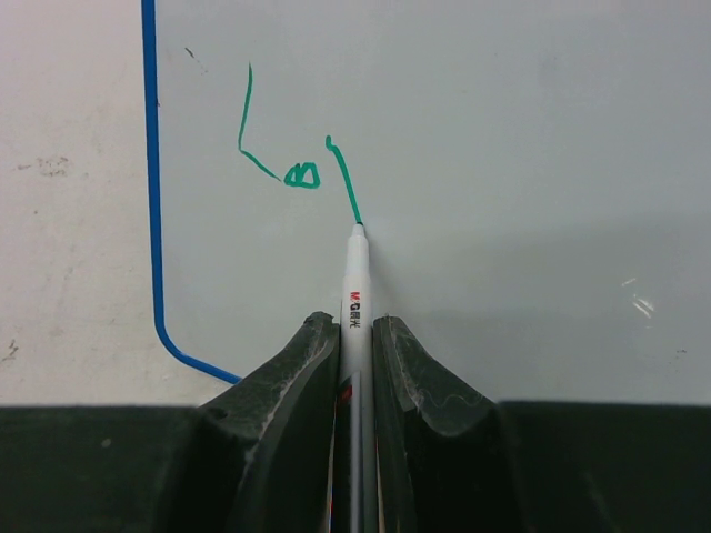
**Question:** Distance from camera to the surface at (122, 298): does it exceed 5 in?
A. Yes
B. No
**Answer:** A

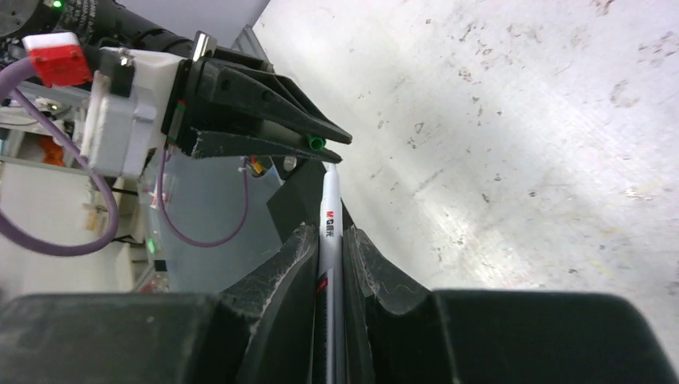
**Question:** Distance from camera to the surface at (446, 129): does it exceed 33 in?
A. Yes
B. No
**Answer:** B

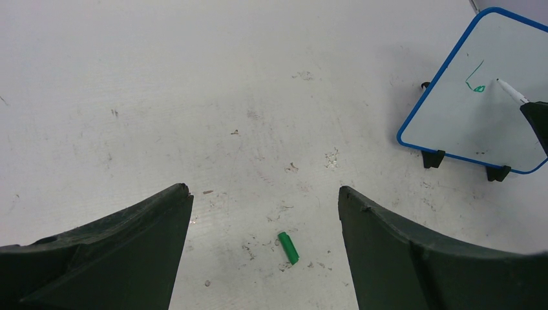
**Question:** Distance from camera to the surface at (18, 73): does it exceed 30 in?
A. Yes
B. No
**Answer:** B

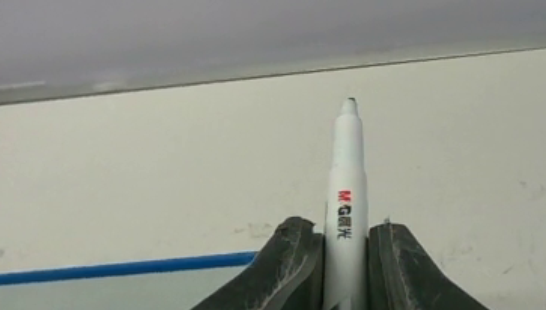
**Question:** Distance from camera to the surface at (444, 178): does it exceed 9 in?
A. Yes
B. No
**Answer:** A

